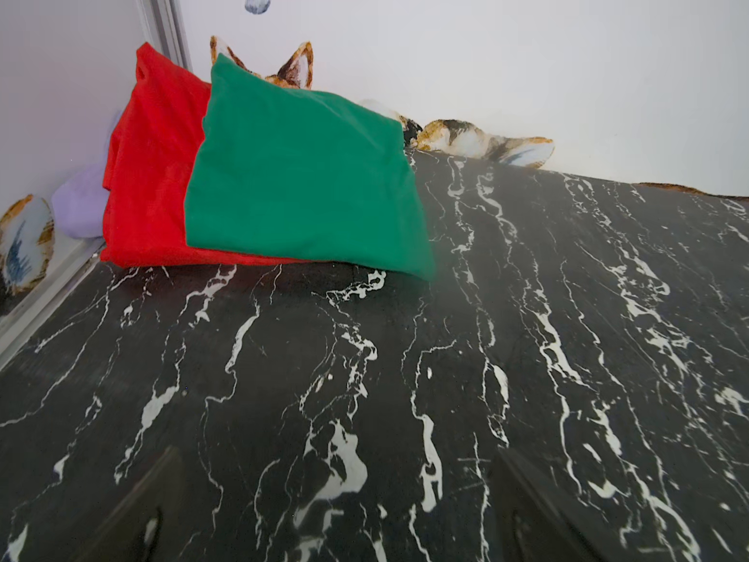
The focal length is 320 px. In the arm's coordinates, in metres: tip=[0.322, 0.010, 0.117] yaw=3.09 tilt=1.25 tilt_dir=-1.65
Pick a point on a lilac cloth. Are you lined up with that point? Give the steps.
Lilac cloth: at (79, 199)
Spot straight below the gripper: (321, 535)
Error right in the image ≈ -0.231 m
Error up in the image ≈ 0.226 m
Image right, in the arm's axes = (cos(yaw), sin(yaw)) = (cos(3.09), sin(3.09)) = (-0.999, 0.052)
Image up, in the arm's axes = (-sin(yaw), cos(yaw)) = (-0.052, -0.999)
Move = error right · image right + error up · image up = -0.231 · (-0.999, 0.052) + 0.226 · (-0.052, -0.999) = (0.219, -0.238) m
Goal = tip + move = (0.322, 0.010) + (0.219, -0.238) = (0.541, -0.228) m
Distance to move = √(0.219² + (-0.238)²) = 0.323 m
Lined up (within 0.02 m)? 0.323 ≥ 0.02, so no
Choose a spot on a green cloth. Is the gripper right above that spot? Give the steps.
Green cloth: at (301, 187)
Spot straight below the gripper: (321, 535)
Error right in the image ≈ -0.029 m
Error up in the image ≈ 0.220 m
Image right, in the arm's axes = (cos(yaw), sin(yaw)) = (cos(3.09), sin(3.09)) = (-0.999, 0.052)
Image up, in the arm's axes = (-sin(yaw), cos(yaw)) = (-0.052, -0.999)
Move = error right · image right + error up · image up = -0.029 · (-0.999, 0.052) + 0.220 · (-0.052, -0.999) = (0.018, -0.221) m
Goal = tip + move = (0.322, 0.010) + (0.018, -0.221) = (0.340, -0.211) m
Distance to move = √(0.018² + (-0.221)²) = 0.222 m
Lined up (within 0.02 m)? 0.222 ≥ 0.02, so no
